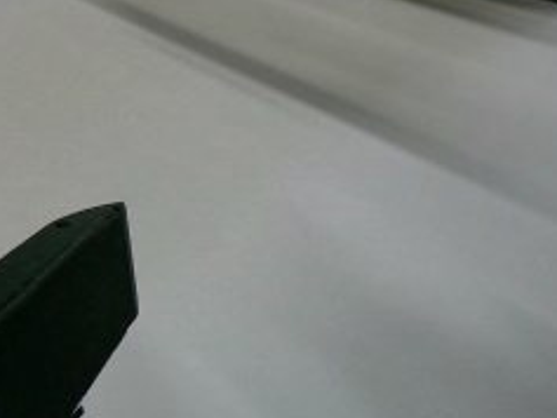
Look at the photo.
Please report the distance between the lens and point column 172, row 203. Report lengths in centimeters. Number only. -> 17.5
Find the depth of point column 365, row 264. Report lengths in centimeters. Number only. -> 14.2
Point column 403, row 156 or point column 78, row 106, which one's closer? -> point column 403, row 156
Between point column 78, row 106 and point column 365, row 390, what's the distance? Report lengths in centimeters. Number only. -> 16.6
